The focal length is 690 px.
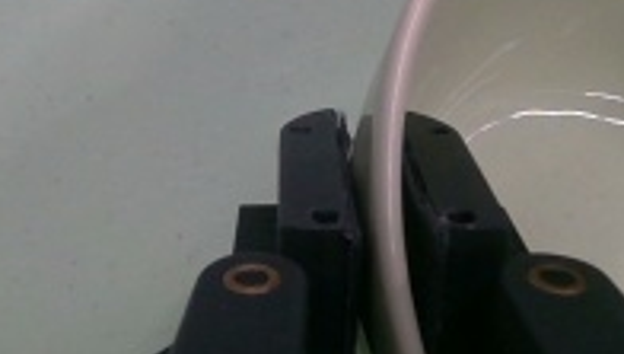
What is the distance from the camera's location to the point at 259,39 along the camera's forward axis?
14.4cm

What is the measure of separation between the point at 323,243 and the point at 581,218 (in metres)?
0.082

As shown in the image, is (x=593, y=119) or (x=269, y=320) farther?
(x=593, y=119)

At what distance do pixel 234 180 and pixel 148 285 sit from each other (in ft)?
0.083

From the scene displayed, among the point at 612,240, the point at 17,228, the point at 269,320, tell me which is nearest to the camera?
the point at 269,320

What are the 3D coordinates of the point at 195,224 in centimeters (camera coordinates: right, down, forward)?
(-2.2, 0.9, 12.9)

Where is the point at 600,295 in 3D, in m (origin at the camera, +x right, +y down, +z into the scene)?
(0.028, 0.011, 0.068)

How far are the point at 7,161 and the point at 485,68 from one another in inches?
3.49

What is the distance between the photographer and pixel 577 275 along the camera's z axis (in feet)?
0.232

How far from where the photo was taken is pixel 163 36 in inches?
5.42

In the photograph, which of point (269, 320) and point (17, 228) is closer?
point (269, 320)

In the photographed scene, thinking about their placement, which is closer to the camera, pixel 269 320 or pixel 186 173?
pixel 269 320

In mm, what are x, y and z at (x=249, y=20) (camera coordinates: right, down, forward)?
(-13, -33, 144)

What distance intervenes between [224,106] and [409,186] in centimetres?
6.4

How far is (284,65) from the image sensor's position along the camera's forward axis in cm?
14.4

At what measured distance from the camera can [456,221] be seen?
0.076 metres

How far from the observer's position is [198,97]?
0.136 metres

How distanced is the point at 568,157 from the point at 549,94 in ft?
0.044

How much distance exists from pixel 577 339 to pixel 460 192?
0.022 m

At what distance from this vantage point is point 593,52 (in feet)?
0.423

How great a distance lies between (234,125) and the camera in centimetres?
13.7

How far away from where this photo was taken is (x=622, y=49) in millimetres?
128

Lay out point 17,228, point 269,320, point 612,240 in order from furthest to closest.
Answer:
point 612,240 → point 17,228 → point 269,320
